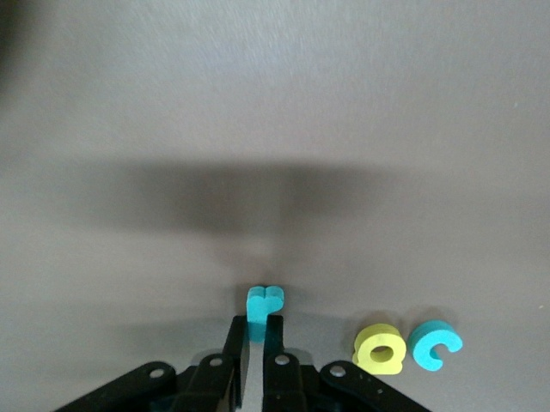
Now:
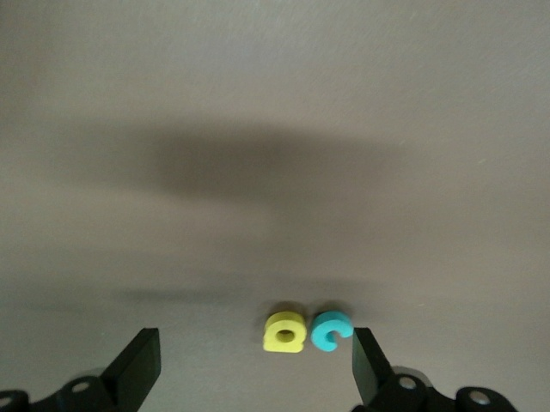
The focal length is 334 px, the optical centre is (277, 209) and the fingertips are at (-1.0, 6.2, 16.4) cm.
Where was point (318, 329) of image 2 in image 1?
[421, 342]
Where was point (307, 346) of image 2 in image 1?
[408, 365]
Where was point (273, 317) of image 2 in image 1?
[365, 331]
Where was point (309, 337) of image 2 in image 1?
[411, 354]
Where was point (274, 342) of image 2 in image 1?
[368, 362]
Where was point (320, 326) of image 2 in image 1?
[423, 339]
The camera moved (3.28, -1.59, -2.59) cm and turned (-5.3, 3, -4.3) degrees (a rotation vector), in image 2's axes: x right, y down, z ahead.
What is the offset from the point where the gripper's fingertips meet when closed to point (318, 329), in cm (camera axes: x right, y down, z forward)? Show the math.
Match in image 1: (421, 342)
Lens distortion: small
Without the rotation = (421, 342) rotated by (5.3, -3, 4.3) degrees = (388, 314)
Parallax in x = 388 - 318 = 70 px
Pixels from centre = 388 - 277 = 111 px
Depth = (focal length × move right - pixels from centre × move ahead) / parallax = (334 × 3.28 - 111 × (-2.59)) / 70 = (1095.52 - (-287.49)) / 70 = 1383.01 / 70 = 19.8 cm
Right of the camera = (x - centre x) × depth / focal length = (318 - 277) × 19.8 / 334 = 2.4 cm
Down from the camera = (y - centre y) × depth / focal length = (329 - 209) × 19.8 / 334 = 7.1 cm
From the fingertips = (right, down, depth) - fingertips = (2.4, 7.1, 19.8) - (-1.0, 6.2, 16.4) = (3.4, 0.9, 3.4) cm
Is that point where the fingertips would close? no
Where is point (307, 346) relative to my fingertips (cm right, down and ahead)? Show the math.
Match in image 1: (408, 365)
Lens distortion: small
Without the rotation = (408, 365) rotated by (5.3, -3, 4.3) degrees = (373, 335)
Parallax in x = 373 - 307 = 66 px
Pixels from centre = 373 - 277 = 96 px
Depth = (focal length × move right - pixels from centre × move ahead) / parallax = (334 × 3.28 - 96 × (-2.59)) / 66 = (1095.52 - (-248.64)) / 66 = 1344.16 / 66 = 20.4 cm
Right of the camera = (x - centre x) × depth / focal length = (307 - 277) × 20.4 / 334 = 1.8 cm
Down from the camera = (y - centre y) × depth / focal length = (346 - 209) × 20.4 / 334 = 8.4 cm
From the fingertips = (right, down, depth) - fingertips = (1.8, 8.4, 20.4) - (-1.0, 6.2, 16.4) = (2.8, 2.2, 4.0) cm
Is that point where the fingertips would close? no
